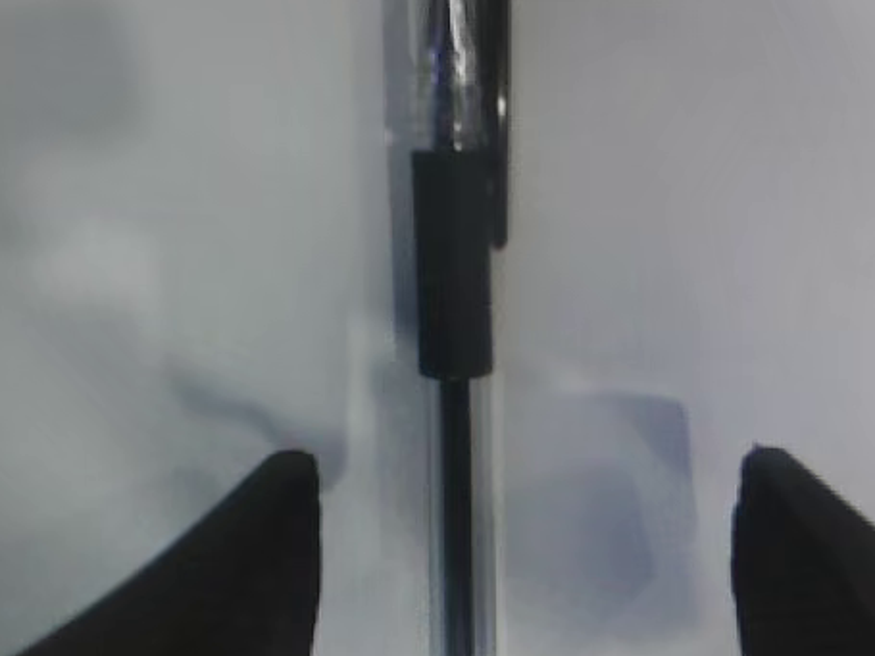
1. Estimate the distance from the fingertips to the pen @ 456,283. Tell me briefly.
Straight-line range from the fingertips to the pen @ 456,283: 3.1 centimeters.
